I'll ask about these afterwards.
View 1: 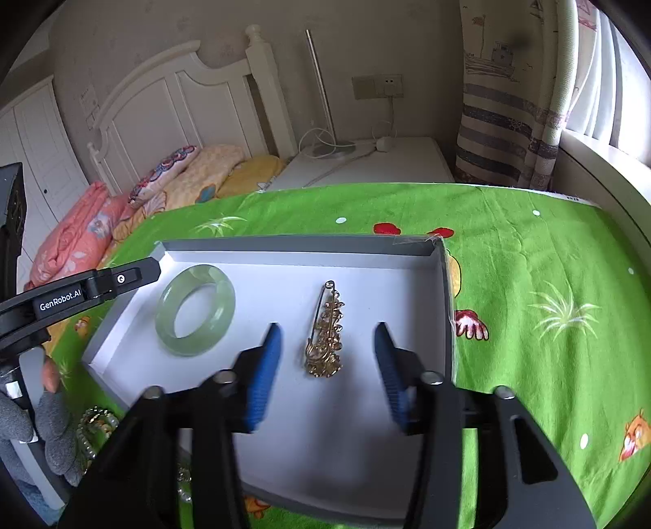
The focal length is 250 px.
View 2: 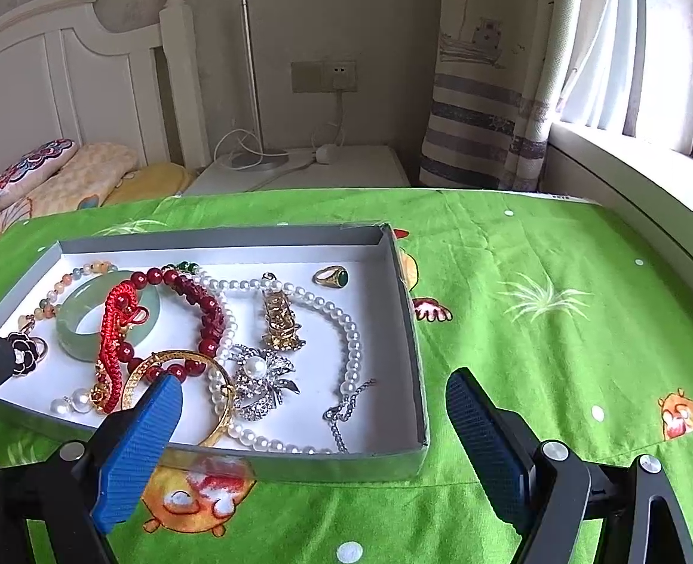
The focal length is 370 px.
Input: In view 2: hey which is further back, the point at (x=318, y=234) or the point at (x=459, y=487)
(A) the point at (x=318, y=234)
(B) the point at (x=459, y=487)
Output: (A) the point at (x=318, y=234)
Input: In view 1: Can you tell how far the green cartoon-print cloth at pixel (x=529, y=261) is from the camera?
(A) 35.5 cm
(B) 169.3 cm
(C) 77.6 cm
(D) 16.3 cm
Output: (D) 16.3 cm
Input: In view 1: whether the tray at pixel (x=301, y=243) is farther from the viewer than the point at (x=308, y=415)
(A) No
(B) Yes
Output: (B) Yes
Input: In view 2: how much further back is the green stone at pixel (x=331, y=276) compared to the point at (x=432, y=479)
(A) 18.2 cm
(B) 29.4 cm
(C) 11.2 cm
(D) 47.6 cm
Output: (C) 11.2 cm
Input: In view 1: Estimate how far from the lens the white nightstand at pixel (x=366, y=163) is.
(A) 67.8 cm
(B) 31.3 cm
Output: (A) 67.8 cm
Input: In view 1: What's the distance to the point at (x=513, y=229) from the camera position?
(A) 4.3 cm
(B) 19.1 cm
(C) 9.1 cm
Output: (B) 19.1 cm
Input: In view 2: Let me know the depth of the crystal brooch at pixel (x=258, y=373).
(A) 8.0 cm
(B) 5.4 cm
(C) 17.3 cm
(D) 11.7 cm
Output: (C) 17.3 cm
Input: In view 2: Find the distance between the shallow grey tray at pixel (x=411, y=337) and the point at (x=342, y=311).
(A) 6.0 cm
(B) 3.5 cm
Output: (A) 6.0 cm
